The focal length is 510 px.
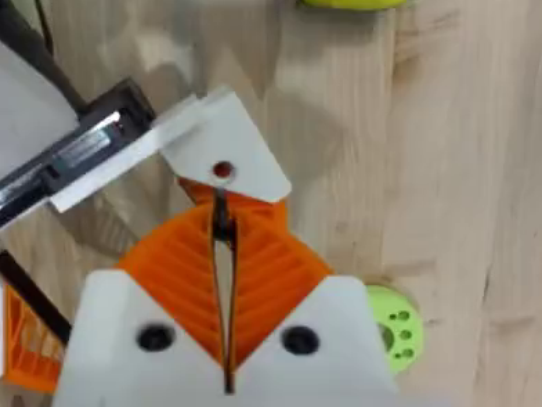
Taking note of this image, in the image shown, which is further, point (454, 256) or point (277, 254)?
point (454, 256)

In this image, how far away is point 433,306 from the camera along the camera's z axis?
0.461m

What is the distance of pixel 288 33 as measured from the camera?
1.220 feet

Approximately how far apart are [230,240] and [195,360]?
2.38 inches

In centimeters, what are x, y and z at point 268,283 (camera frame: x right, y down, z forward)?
(-0.1, 2.6, 16.6)

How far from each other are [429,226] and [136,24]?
28.1cm

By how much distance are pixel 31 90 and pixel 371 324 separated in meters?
0.129

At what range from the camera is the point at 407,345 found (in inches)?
17.55

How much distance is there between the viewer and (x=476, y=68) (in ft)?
1.294

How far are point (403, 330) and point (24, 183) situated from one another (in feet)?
1.127

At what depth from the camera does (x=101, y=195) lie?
399 millimetres

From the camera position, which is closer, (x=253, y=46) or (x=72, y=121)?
(x=72, y=121)

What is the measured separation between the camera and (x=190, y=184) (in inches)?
8.86

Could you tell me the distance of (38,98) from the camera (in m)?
0.162

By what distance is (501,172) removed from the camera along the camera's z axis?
1.391ft

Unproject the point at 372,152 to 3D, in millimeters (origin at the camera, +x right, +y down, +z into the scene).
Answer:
(78, -40, 408)

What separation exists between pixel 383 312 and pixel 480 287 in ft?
0.303

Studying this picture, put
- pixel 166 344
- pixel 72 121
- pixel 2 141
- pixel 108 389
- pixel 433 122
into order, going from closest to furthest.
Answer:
pixel 108 389
pixel 166 344
pixel 2 141
pixel 72 121
pixel 433 122

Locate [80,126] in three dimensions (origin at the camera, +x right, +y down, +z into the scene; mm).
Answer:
(-74, -30, 189)

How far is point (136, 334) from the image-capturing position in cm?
13.5

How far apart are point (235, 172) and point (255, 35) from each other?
18.3cm

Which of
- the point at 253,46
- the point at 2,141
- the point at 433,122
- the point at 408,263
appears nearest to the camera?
the point at 2,141

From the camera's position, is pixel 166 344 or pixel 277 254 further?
pixel 277 254
